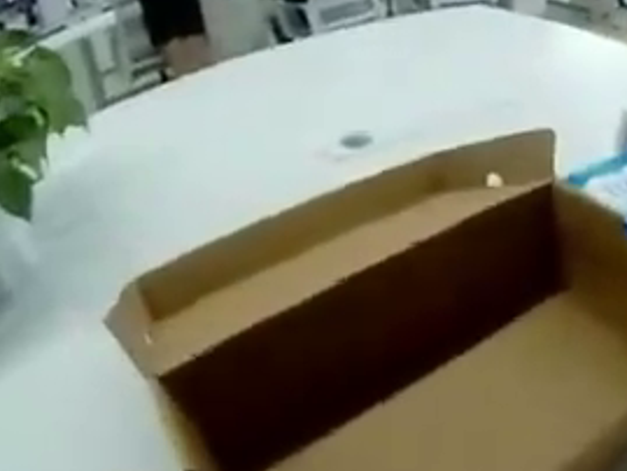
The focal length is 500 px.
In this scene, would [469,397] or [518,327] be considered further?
[518,327]

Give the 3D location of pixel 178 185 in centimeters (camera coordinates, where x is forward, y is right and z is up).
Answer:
(60.8, -17.3, 6.4)

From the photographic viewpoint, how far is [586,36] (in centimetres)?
89.8

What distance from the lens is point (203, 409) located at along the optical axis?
10.28 inches

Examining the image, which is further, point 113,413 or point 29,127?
point 29,127

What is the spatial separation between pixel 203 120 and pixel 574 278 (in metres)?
0.626

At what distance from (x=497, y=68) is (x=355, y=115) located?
0.925 feet

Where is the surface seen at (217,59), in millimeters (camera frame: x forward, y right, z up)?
(2938, -642, 1093)

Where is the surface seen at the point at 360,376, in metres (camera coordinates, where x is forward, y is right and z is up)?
(0.306, 0.028, -0.090)

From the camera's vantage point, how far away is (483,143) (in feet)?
1.277

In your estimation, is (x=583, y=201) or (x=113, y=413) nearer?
(x=583, y=201)

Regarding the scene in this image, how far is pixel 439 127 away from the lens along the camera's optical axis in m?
0.604

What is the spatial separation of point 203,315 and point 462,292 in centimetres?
19.3

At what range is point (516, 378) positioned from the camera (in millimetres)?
290

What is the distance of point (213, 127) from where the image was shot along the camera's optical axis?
742mm

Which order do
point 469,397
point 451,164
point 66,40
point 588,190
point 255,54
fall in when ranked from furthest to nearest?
point 66,40, point 255,54, point 451,164, point 588,190, point 469,397

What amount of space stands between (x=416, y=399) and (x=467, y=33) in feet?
2.936

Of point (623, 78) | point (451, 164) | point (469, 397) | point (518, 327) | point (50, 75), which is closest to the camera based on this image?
point (469, 397)

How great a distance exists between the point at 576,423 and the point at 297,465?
0.175 m

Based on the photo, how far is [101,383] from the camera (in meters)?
0.370

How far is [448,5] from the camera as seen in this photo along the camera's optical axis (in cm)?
288.3

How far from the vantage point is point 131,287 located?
0.367 m

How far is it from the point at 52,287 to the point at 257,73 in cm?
59.6
